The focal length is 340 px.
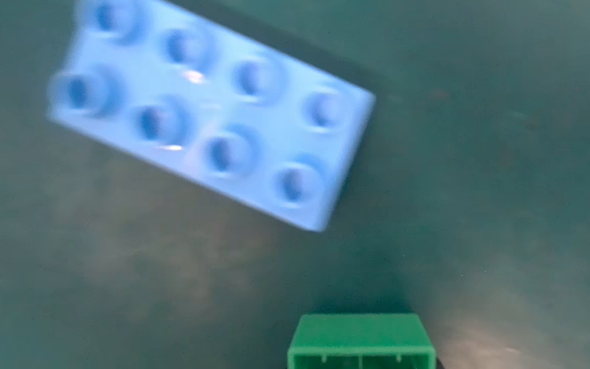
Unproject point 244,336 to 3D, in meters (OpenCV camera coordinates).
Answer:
(-0.013, 0.040, 0.100)

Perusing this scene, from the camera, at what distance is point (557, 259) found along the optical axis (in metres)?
0.085

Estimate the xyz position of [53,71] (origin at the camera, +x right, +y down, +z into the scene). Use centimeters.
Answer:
(-6.4, -2.9, 10.5)

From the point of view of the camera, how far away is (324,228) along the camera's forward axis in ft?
0.312

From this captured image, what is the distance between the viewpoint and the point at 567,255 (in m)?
0.084

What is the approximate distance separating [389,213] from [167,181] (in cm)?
6.2

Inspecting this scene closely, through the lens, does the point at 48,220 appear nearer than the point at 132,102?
No

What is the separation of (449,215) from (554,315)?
0.133 ft

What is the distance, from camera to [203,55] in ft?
0.252

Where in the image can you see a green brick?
[361,355]

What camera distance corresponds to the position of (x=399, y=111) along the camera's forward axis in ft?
0.297

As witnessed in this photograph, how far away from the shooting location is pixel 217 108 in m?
0.079

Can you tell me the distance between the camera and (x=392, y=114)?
0.298 ft

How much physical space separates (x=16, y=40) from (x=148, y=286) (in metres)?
0.072

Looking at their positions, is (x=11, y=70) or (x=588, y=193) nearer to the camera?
(x=588, y=193)

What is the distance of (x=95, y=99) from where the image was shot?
0.083m

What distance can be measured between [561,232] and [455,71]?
0.052 metres

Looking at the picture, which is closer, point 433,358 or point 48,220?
point 433,358
